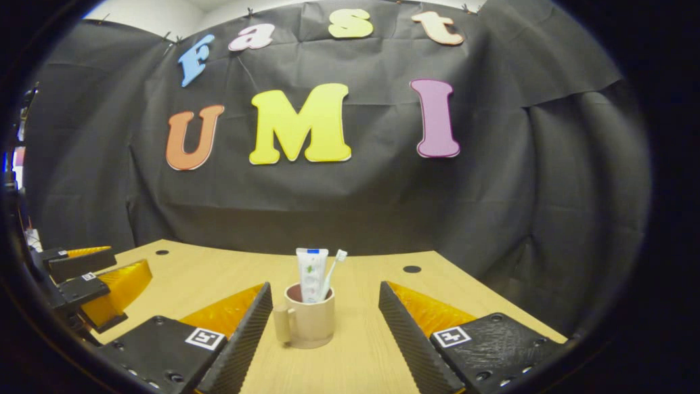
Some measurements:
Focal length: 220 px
Depth to the spot at pixel (467, 287), please. Use inches. -> 17 inches.
I'd like to know the distance between the spot at pixel (324, 179) and the spot at pixel (394, 100). Use inches. -> 15 inches.
What's the camera's distance to the spot at pixel (451, 212) in inches? -> 27 inches.
Depth of the spot at pixel (402, 126) from the viewer in inches? -> 25 inches.
I want to know how far the spot at pixel (394, 100) is from the camera. Use inches. -> 26 inches.
50 inches: is the spot at pixel (455, 258) farther than that from the camera? -> No.
